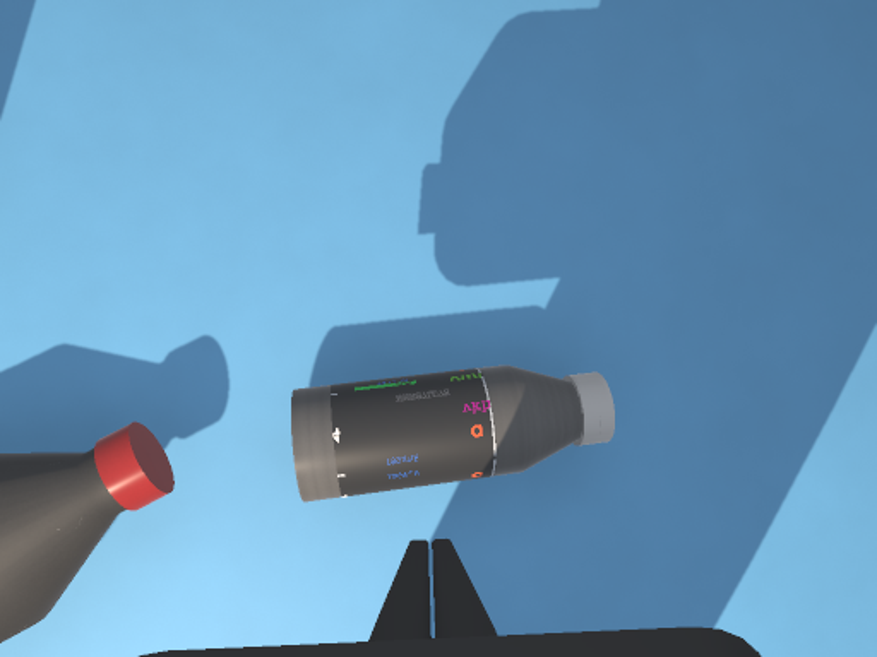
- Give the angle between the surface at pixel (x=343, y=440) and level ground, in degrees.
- around 3 deg
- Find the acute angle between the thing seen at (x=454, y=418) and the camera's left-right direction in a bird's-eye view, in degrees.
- around 7 deg
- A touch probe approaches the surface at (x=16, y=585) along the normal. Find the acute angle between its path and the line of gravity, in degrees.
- around 49 deg
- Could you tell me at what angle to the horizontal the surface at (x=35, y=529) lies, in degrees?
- around 31 deg
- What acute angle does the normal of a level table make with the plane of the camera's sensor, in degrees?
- around 81 deg
